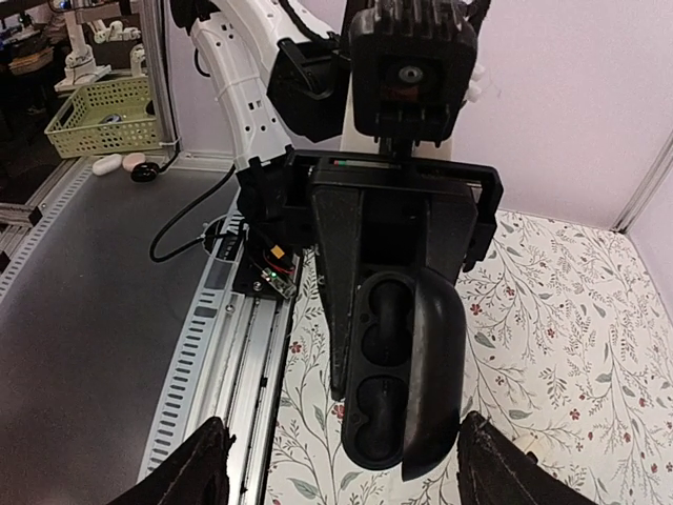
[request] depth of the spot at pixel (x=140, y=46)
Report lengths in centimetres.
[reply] Roughly 81.2 centimetres from the viewpoint.
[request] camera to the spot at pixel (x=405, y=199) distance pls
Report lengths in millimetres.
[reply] Roughly 142 millimetres from the viewpoint.
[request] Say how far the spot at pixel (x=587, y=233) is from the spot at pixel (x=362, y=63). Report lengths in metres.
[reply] Around 0.737 metres.
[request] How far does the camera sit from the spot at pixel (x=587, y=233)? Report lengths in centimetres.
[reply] I'd say 62.2 centimetres.
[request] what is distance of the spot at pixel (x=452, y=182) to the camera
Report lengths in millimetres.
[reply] Around 144 millimetres.
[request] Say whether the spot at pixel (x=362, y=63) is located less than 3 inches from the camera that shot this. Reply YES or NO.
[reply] NO
